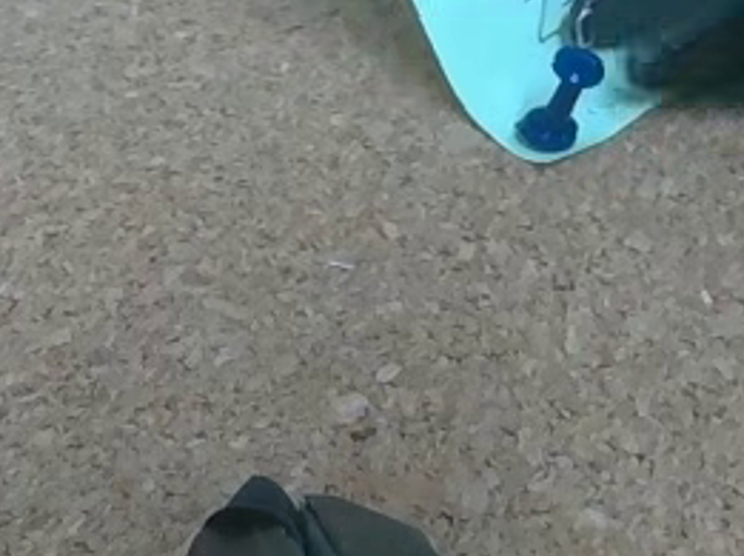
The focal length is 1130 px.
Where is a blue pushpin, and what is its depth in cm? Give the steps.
Location: (551, 129)
Opposite edges: (538, 149), (588, 50)
Size in the image = sqrt((588 - 538)**2 + (149 - 50)**2) = 111 px
True size ~ 1.5 cm
Distance from the camera = focal length * true size / size in the image = 1130 * 1.5 / 111 = 15.3 cm
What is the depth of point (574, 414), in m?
0.121
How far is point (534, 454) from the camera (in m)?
0.118
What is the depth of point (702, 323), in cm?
13.1
